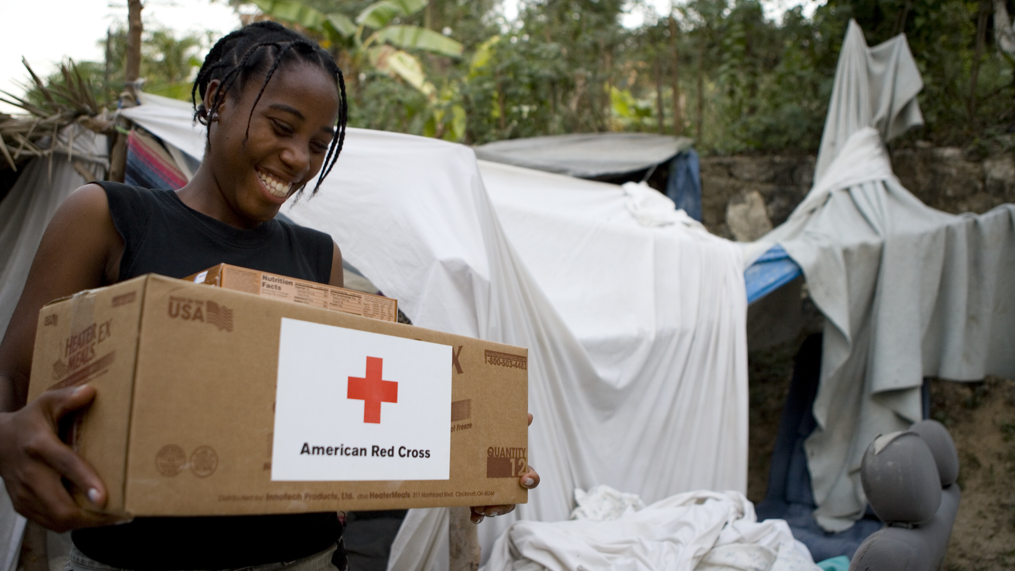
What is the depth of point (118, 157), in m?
2.697
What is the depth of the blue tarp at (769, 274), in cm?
347.1
